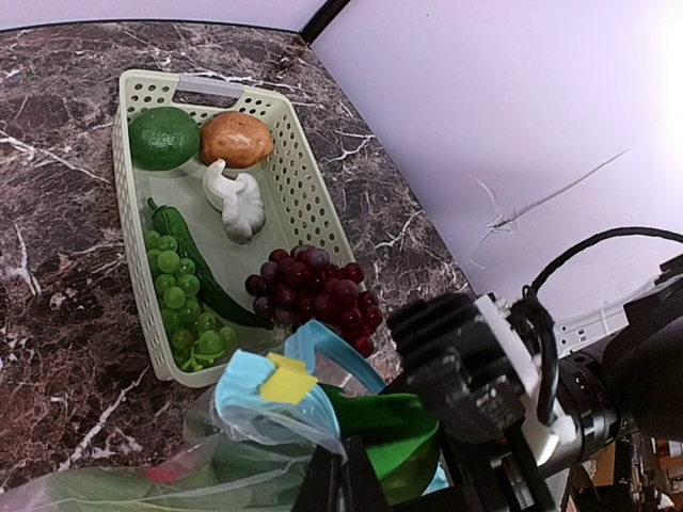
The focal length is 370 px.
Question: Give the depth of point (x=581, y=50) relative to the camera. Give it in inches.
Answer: Somewhere near 18.3 in.

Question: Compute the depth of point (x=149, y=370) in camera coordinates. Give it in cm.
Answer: Somewhere near 27.7 cm.

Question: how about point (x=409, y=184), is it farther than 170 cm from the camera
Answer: nope

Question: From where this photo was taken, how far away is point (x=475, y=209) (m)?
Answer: Roughly 0.697 m.

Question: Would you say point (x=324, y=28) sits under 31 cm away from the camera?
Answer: nope

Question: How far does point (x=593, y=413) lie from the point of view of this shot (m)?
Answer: I'd say 0.131 m.

